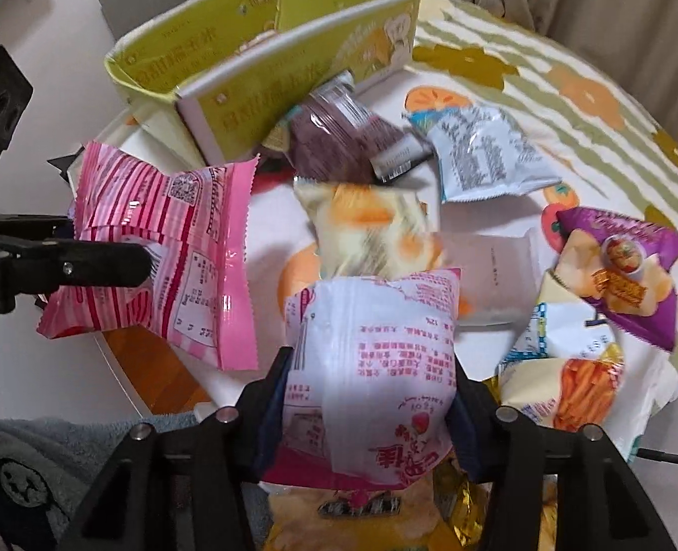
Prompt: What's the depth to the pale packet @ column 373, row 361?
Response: approx. 85 millimeters

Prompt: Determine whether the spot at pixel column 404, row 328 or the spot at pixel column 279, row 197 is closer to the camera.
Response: the spot at pixel column 404, row 328

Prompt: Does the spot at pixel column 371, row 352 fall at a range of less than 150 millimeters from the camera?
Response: yes

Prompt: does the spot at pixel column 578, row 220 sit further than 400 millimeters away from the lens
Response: no

